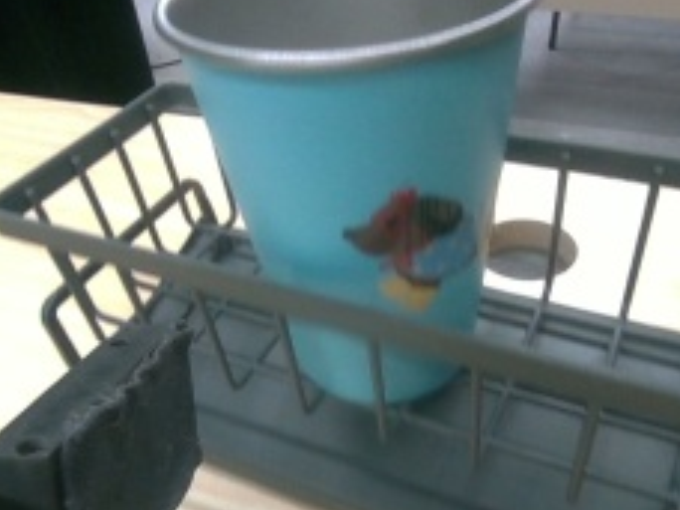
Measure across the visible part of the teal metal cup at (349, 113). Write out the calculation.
True size ≈ 7.0 cm
Endpoints: (190, 82), (503, 144)
Size in pixels = √((503 - 190)² + (144 - 82)²) = 319 px
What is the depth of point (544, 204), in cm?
34.8
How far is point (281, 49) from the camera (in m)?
0.186
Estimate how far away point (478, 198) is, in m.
0.155
